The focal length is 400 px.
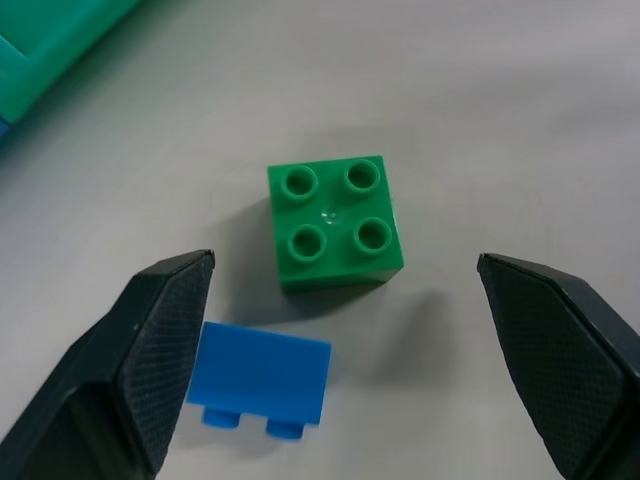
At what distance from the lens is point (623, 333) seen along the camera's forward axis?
6.2 centimetres

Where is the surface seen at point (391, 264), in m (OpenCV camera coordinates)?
(0.017, 0.006, 0.097)

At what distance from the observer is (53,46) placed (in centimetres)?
11.2

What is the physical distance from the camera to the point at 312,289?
0.113 metres

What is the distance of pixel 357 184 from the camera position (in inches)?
4.20

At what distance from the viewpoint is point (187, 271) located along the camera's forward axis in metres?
0.083

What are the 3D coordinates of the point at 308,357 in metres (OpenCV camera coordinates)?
(-0.003, 0.028, 0.094)

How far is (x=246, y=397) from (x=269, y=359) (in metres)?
0.010

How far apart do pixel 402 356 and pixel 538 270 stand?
0.044 m

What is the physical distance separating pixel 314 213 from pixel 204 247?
0.038m

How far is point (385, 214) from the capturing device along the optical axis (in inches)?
3.98

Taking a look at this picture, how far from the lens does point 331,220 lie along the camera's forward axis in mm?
102

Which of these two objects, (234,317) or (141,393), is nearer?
(141,393)

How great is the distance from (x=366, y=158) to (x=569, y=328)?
62 millimetres

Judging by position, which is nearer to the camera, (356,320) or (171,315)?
(171,315)

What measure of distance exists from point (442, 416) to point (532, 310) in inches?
1.62

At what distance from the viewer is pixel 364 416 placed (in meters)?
0.104

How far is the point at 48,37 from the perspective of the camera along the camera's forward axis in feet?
0.371

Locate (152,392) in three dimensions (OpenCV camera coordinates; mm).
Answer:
(-28, 25, 65)

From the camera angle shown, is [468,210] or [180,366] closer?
[180,366]

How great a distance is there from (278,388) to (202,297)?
28 mm
